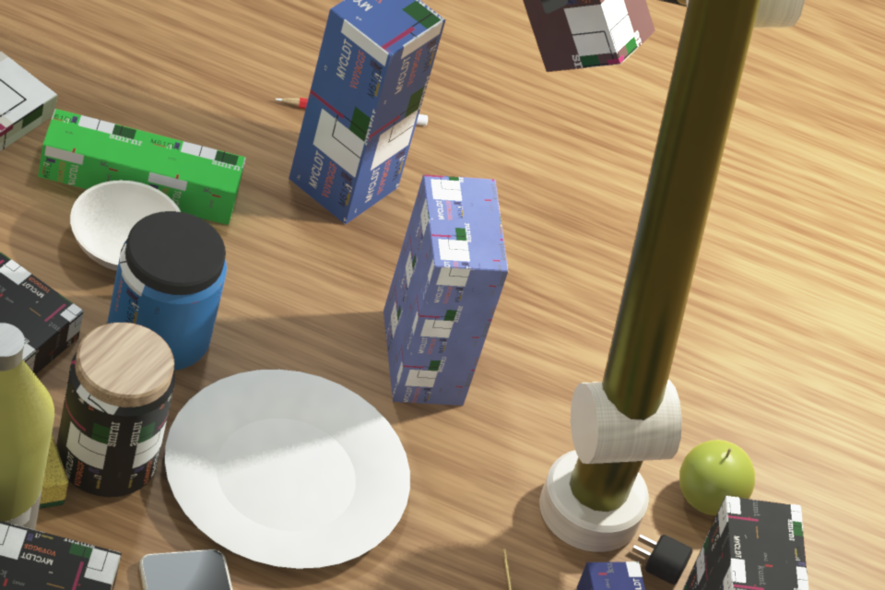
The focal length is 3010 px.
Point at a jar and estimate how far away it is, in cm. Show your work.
Pixel: (171, 282)
Edge pixels: (115, 276), (220, 300)
Size in pixels = √((220 − 115)² + (300 − 276)²) = 108 px
Physical size ≈ 8.6 cm
Depth = focal length × physical size / size in pixels = 3010 × 8.6 / 108 = 239.7 cm
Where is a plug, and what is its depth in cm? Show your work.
Pixel: (665, 558)
Edge pixels: (651, 573), (669, 536)
Size in pixels = √((669 − 651)² + (573 − 536)²) = 41 px
Physical size ≈ 3.4 cm
Depth = focal length × physical size / size in pixels = 3010 × 3.4 / 41 = 249.6 cm
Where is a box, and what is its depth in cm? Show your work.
Pixel: (143, 161)
Edge pixels: (44, 142), (237, 191)
Size in pixels = √((237 − 44)² + (191 − 142)²) = 199 px
Physical size ≈ 17.0 cm
Depth = focal length × physical size / size in pixels = 3010 × 17.0 / 199 = 257.1 cm
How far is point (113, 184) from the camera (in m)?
2.573
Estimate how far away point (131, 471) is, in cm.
237.0
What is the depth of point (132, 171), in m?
2.577
